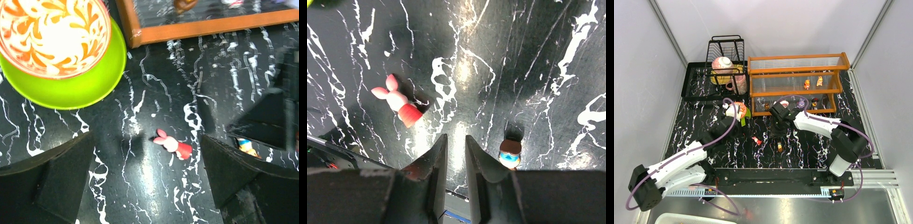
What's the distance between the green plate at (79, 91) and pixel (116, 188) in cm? 14.2 cm
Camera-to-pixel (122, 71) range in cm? 24.6 cm
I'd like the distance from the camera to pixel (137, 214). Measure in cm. 25.2 cm
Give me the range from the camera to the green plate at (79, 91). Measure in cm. 24.2 cm
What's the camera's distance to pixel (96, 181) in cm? 24.3 cm
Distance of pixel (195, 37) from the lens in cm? 30.0 cm
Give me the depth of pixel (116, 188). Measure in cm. 24.8 cm
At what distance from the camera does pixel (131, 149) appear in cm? 25.8 cm
